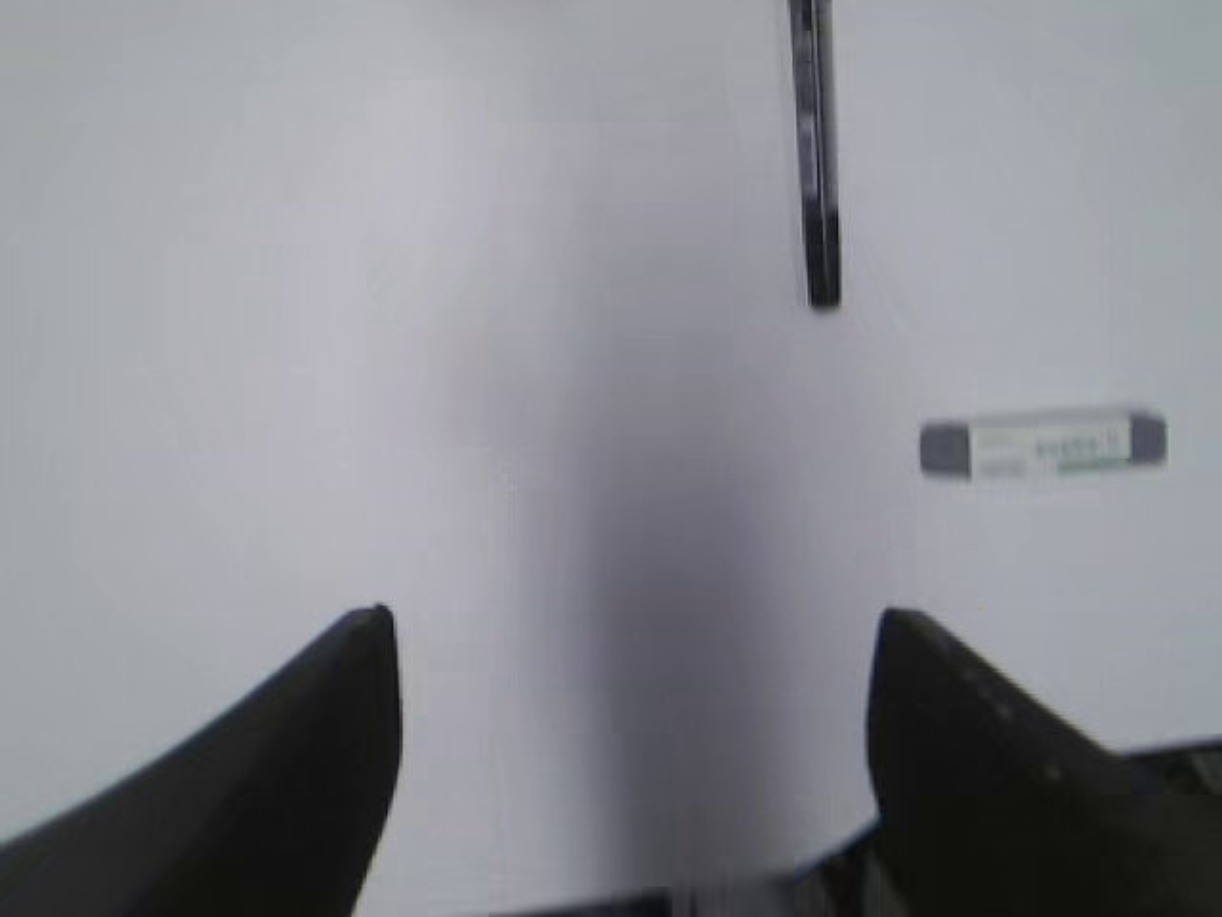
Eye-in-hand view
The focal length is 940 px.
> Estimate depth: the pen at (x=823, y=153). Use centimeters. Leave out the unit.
24.4
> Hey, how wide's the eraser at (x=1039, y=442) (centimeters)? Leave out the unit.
1.8
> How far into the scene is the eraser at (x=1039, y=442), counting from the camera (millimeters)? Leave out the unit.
259
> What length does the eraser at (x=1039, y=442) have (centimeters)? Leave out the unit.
6.7
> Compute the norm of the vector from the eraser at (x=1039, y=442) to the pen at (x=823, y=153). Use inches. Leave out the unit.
3.9
